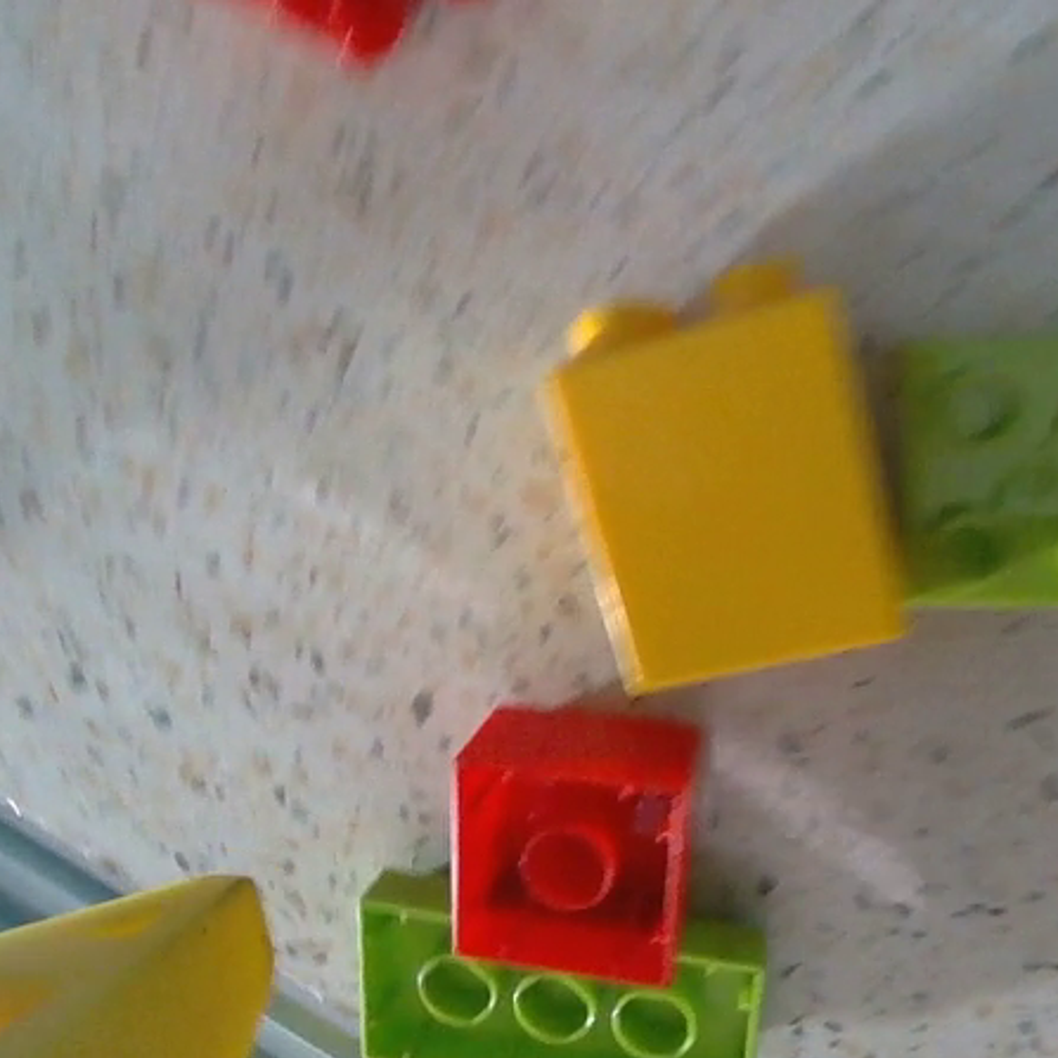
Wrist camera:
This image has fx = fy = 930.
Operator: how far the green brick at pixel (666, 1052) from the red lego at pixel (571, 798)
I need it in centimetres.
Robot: Around 4.9 cm, point to point.
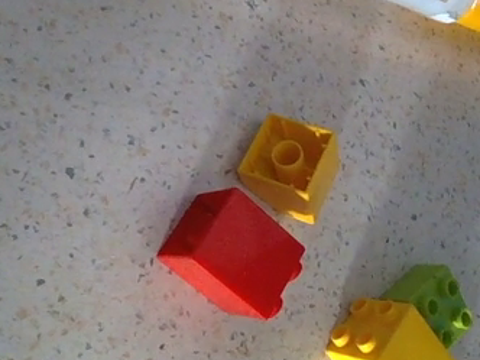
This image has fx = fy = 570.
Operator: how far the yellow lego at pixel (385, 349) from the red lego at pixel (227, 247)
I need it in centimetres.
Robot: Around 8.3 cm, point to point.
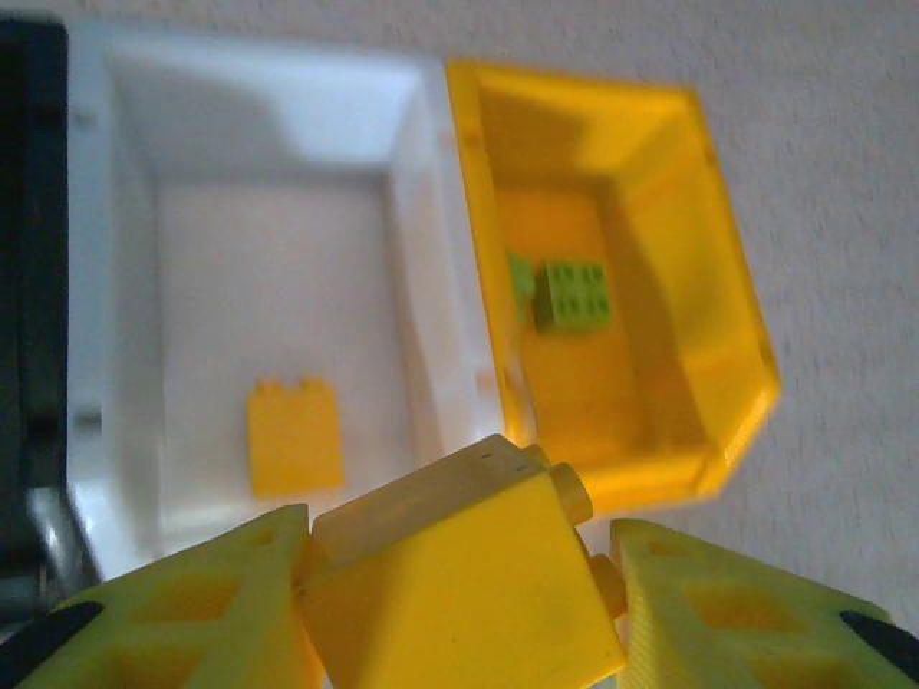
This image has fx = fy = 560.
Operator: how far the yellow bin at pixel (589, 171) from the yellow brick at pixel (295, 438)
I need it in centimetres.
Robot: Around 19.7 cm, point to point.
